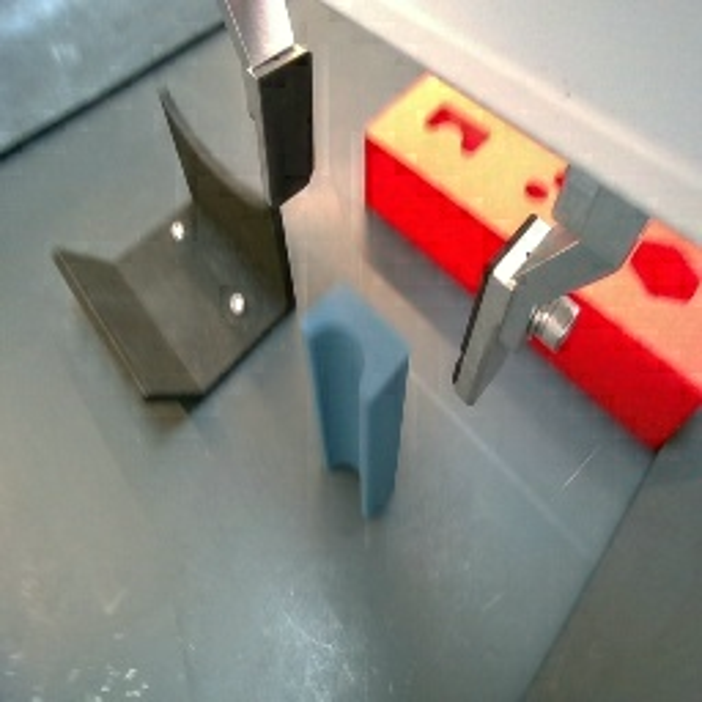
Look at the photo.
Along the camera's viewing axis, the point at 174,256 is 31.3 cm out.
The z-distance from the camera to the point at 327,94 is 40.5 cm.
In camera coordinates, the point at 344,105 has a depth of 39.6 cm.
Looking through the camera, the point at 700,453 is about 21.7 cm away.
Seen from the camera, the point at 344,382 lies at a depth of 19.1 cm.
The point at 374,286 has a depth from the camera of 30.2 cm.
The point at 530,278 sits 10.1 cm from the camera.
